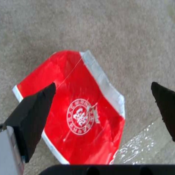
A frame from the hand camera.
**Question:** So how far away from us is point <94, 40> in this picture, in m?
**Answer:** 0.259 m

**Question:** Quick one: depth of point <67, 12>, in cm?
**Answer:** 25.5 cm

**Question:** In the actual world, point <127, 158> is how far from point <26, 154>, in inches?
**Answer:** 7.3 in

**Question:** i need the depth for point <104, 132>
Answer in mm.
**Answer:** 177 mm

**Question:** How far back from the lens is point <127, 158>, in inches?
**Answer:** 8.3 in

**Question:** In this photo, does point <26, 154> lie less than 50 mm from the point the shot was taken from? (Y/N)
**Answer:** N

